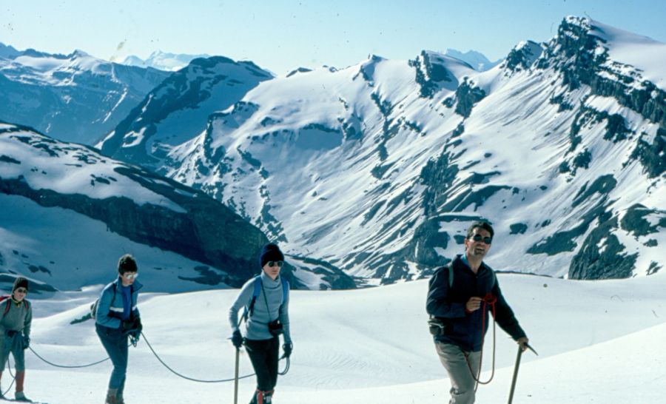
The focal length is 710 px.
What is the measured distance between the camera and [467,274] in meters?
8.98

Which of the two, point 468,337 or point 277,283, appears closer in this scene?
point 468,337

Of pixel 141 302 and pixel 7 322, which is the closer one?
pixel 7 322

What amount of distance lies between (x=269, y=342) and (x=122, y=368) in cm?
296

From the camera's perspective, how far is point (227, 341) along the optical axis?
34.5 meters

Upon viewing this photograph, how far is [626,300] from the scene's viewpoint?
3900 cm

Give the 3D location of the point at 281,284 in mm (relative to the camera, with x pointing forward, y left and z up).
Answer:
(11266, 820, -1315)

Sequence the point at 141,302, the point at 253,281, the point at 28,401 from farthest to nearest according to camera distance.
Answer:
the point at 141,302
the point at 28,401
the point at 253,281

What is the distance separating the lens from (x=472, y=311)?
887 cm

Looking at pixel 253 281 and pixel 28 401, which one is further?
pixel 28 401

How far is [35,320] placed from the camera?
70.2m

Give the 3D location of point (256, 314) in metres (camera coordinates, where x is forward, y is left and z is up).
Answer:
(11.07, 1.20, -1.77)

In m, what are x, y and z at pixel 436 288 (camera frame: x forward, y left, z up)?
(8.91, -1.30, -1.10)

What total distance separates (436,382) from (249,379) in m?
8.29

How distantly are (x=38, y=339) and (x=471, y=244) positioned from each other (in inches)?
1912

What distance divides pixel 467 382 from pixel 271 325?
339 centimetres

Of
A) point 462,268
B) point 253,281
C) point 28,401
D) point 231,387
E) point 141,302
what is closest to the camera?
point 462,268

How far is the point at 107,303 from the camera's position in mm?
11953

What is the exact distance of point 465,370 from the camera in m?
9.02

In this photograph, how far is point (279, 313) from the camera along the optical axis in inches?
442

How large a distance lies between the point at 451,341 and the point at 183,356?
2146 cm

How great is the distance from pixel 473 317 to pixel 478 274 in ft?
1.83

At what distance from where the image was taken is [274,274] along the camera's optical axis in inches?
433
